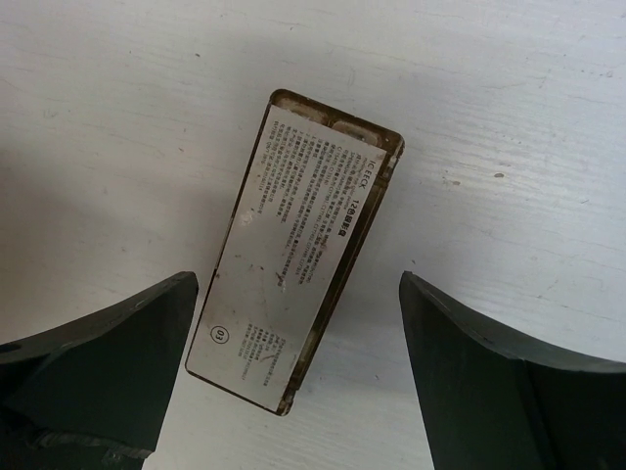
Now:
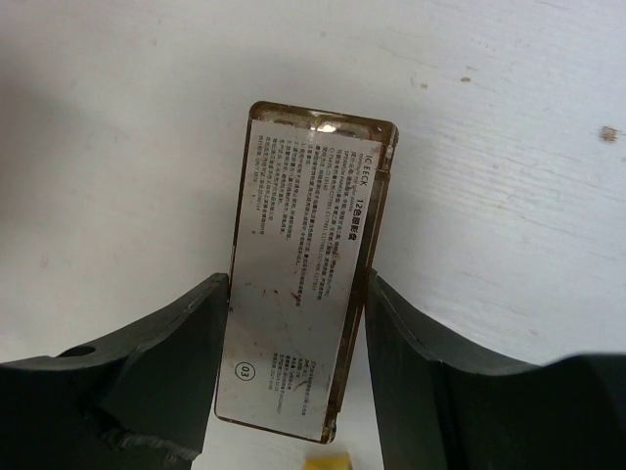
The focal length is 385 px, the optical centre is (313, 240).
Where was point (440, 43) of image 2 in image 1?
[470, 142]
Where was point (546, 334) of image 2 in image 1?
hidden
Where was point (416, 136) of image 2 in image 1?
[449, 234]
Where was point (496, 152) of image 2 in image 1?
[534, 246]
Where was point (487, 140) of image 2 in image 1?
[524, 235]
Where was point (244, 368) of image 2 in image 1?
moved
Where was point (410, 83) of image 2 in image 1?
[440, 183]
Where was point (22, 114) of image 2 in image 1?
[57, 225]
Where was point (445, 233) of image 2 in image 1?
hidden
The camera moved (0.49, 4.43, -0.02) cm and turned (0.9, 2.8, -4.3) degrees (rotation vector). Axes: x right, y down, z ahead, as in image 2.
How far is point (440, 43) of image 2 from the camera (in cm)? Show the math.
Match in image 1: (470, 142)
Lens distortion: small
Corrected for the turn = (470, 142) rotated by (-0.9, -2.8, 4.3) degrees = (454, 161)
Parallax in y = 161 − 43 = 118 px
Pixels from centre = 161 − 240 = -79 px
Depth = (focal length × move down − pixels from centre × move ahead) / parallax = (385 × 4.43 − (-79) × (-0.02)) / 118 = (1705.55 − 1.58) / 118 = 1703.97 / 118 = 14.4 cm
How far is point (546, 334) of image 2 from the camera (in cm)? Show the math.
Match in image 1: hidden, so can't triangulate
Depth by eye ≈ 15.8 cm
